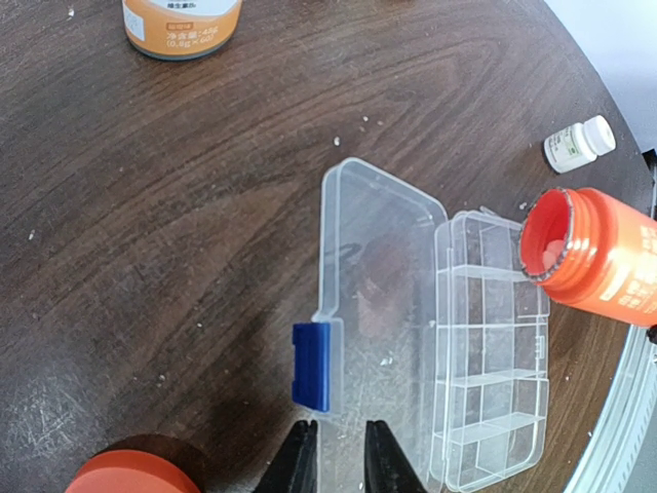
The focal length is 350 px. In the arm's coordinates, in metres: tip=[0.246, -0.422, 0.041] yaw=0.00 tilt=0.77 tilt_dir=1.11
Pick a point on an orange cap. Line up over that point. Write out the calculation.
Orange cap: pixel (126, 471)
Going straight down, the gripper lands at: (309, 416)
Offset right in the picture: about -0.065 m
Offset up in the picture: about -0.015 m
Picture right, in the arm's axes = (cos(yaw), sin(yaw)) = (cos(0.00), sin(0.00)) = (1.000, 0.000)
Picture up, in the arm's axes = (-sin(yaw), cos(yaw)) = (0.000, 1.000)
Move = offset right * picture right + offset up * picture up = -0.065 * (1.000, 0.000) + (-0.015) * (0.000, 1.000) = (-0.065, -0.015) m
Goal = tip + move = (0.246, -0.422) + (-0.065, -0.015) = (0.181, -0.437) m
Distance to move = sqrt((-0.065)^2 + (-0.015)^2) = 0.067 m
Lined up to begin with (within 0.02 m)? 0.067 >= 0.02, so no
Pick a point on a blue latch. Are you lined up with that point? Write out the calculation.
Blue latch: pixel (311, 338)
Going straight down, the gripper lands at: (309, 416)
Offset right in the picture: about -0.011 m
Offset up in the picture: about 0.030 m
Picture right, in the arm's axes = (cos(yaw), sin(yaw)) = (cos(0.00), sin(0.00)) = (1.000, 0.000)
Picture up, in the arm's axes = (-sin(yaw), cos(yaw)) = (0.000, 1.000)
Move = offset right * picture right + offset up * picture up = -0.011 * (1.000, 0.000) + 0.030 * (0.000, 1.000) = (-0.011, 0.030) m
Goal = tip + move = (0.246, -0.422) + (-0.011, 0.030) = (0.235, -0.392) m
Distance to move = sqrt((-0.011)^2 + 0.030^2) = 0.032 m
Lined up (within 0.02 m)? 0.032 >= 0.02, so no
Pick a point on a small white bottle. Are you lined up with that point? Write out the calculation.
Small white bottle: pixel (576, 146)
Going straight down, the gripper lands at: (309, 416)
Offset right in the picture: about 0.173 m
Offset up in the picture: about 0.149 m
Picture right, in the arm's axes = (cos(yaw), sin(yaw)) = (cos(0.00), sin(0.00)) = (1.000, 0.000)
Picture up, in the arm's axes = (-sin(yaw), cos(yaw)) = (0.000, 1.000)
Move = offset right * picture right + offset up * picture up = 0.173 * (1.000, 0.000) + 0.149 * (0.000, 1.000) = (0.173, 0.149) m
Goal = tip + move = (0.246, -0.422) + (0.173, 0.149) = (0.419, -0.273) m
Distance to move = sqrt(0.173^2 + 0.149^2) = 0.228 m
Lined up (within 0.02 m)? 0.228 >= 0.02, so no
